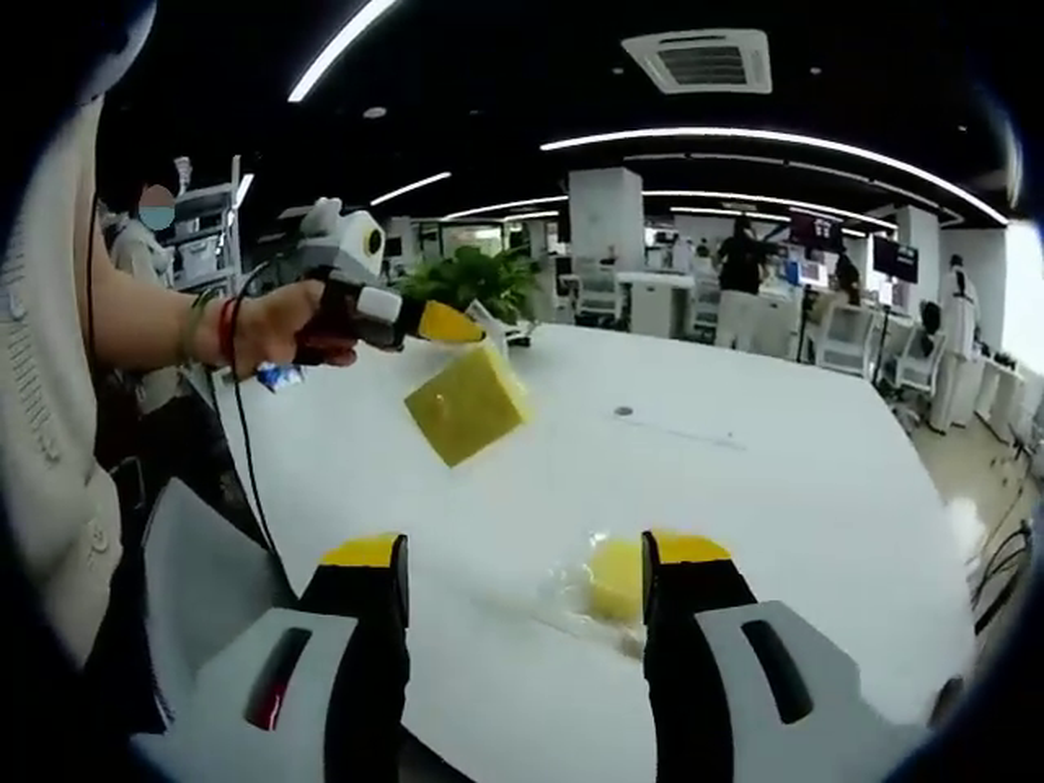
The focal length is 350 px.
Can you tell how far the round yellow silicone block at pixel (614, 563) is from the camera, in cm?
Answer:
28.3
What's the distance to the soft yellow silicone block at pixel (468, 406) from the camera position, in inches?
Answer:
10.4
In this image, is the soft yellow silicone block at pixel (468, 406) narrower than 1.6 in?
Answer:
No
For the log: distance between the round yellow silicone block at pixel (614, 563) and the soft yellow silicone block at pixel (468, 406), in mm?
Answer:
197
